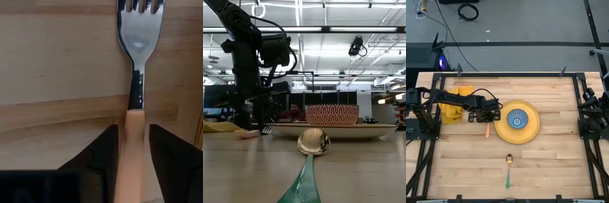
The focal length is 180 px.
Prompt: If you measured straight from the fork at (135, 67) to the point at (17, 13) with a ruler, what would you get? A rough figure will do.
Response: 2 inches

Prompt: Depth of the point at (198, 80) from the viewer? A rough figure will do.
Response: 4 inches

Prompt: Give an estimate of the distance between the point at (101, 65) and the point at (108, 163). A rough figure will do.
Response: 2 inches

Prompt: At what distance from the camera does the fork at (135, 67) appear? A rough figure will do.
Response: 4 inches

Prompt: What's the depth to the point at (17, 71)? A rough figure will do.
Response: 4 inches

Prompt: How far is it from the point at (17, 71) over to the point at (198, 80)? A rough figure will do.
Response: 4 inches

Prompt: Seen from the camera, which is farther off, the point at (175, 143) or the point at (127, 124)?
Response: the point at (127, 124)

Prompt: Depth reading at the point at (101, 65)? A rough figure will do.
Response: 4 inches

